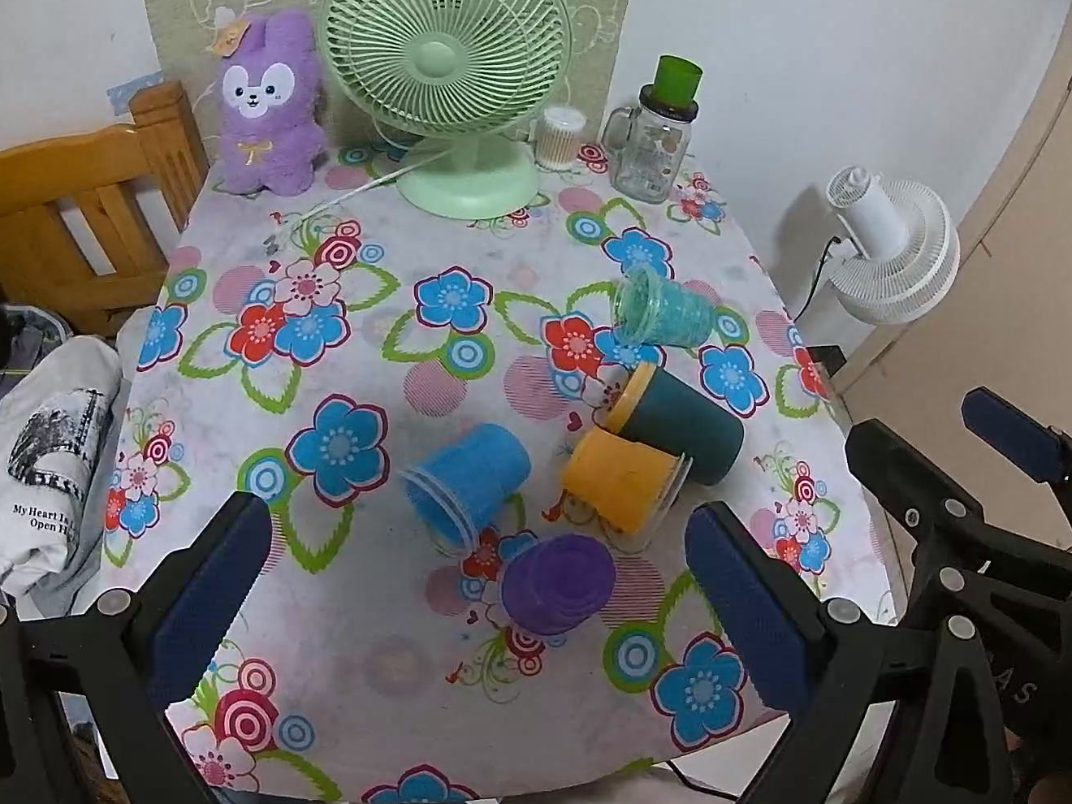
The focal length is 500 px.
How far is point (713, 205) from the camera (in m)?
0.615
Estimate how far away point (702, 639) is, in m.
0.312
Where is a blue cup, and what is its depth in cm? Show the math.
Position in the image: (459, 489)
Edge pixels: (449, 445), (494, 518)
Apparent size = sqrt((494 - 449)^2 + (518 - 445)^2) = 86 px
Physical size ≈ 5.8 cm
Depth = focal length * physical size / apparent size = 500 * 5.8 / 86 = 33.7 cm
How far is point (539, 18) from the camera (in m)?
0.326
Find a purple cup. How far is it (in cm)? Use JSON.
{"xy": [558, 584], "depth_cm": 26.7}
